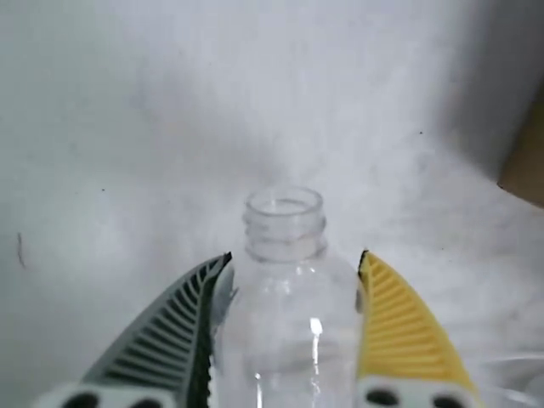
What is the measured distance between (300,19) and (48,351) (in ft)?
0.60

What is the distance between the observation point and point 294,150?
0.15 meters

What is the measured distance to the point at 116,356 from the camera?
0.277 ft

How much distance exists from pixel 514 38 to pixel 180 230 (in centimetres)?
14.7

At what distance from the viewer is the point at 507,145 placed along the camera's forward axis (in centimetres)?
14.8

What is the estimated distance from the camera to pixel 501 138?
148 millimetres

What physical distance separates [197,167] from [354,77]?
0.07 meters

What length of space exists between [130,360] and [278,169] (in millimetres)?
92

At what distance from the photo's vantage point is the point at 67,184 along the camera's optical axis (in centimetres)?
15.9

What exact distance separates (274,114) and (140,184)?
0.06m

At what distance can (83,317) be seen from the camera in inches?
6.89

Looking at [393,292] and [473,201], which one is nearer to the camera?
[393,292]

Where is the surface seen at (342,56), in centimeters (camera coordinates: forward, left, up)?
(14.3, -2.6, 5.5)

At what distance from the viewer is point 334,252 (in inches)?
6.38

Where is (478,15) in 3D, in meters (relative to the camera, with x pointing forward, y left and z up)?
(0.138, -0.073, 0.068)

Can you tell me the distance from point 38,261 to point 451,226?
17.6cm

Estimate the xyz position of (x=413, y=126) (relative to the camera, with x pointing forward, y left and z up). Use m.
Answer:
(0.148, -0.054, 0.031)

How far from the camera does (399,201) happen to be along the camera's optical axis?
0.510 feet

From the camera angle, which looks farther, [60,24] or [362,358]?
[60,24]

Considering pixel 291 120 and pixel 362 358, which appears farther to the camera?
pixel 291 120

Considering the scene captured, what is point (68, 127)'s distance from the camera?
15.3 centimetres
